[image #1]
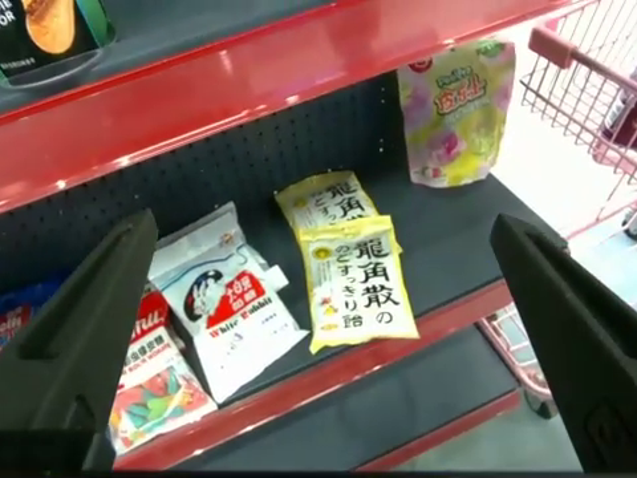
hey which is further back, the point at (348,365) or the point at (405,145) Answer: The point at (405,145)
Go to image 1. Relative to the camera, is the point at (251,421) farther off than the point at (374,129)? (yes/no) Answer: No
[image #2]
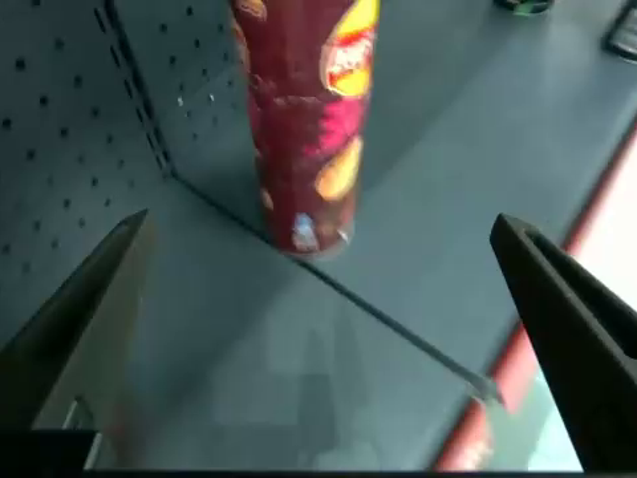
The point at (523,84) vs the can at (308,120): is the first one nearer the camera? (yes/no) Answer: No
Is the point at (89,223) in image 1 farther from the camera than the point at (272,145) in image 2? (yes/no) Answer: Yes
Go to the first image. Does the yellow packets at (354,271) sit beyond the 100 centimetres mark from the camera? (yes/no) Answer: No
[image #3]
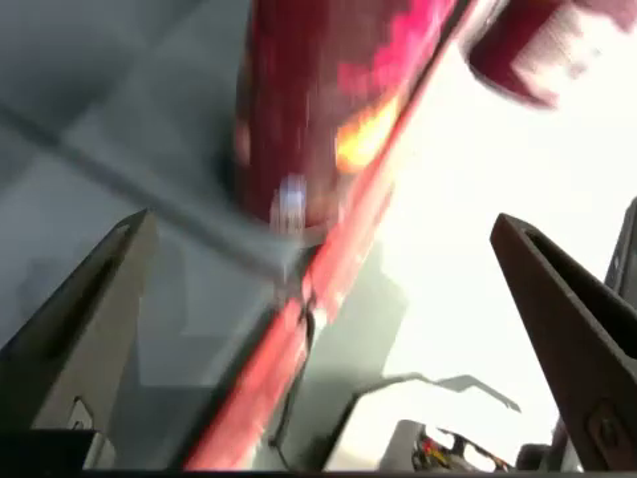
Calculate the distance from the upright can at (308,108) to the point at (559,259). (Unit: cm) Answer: 9.0 centimetres
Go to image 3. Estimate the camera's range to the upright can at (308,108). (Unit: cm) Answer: 15.3 centimetres
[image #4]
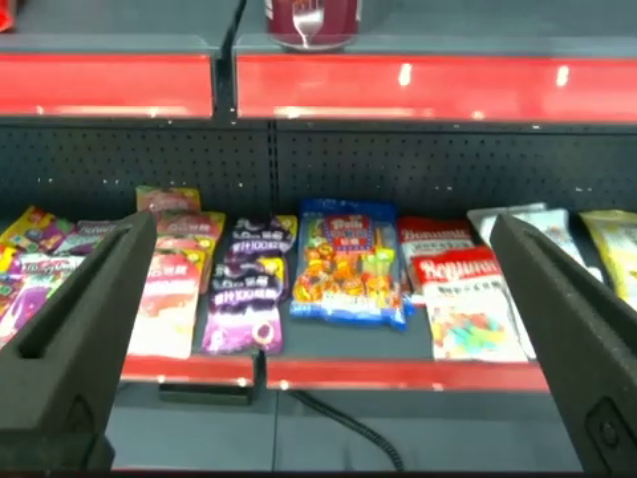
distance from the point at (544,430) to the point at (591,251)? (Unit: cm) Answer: 41.8 centimetres
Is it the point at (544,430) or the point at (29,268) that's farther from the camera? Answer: The point at (544,430)
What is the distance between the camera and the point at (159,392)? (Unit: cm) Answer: 90.6 centimetres
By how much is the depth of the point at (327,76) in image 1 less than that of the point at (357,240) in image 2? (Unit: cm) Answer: 10.6 centimetres
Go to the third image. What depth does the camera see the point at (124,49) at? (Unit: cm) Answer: 25.5 centimetres
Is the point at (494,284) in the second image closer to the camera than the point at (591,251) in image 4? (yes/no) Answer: Yes
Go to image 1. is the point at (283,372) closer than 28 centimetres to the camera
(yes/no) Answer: No
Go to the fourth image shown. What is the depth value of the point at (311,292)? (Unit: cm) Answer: 62.6 centimetres
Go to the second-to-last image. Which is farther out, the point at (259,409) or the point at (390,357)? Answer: The point at (390,357)
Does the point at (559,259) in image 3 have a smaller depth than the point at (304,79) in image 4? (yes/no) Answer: Yes
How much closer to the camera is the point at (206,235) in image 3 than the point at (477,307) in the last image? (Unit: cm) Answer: 40.8 centimetres
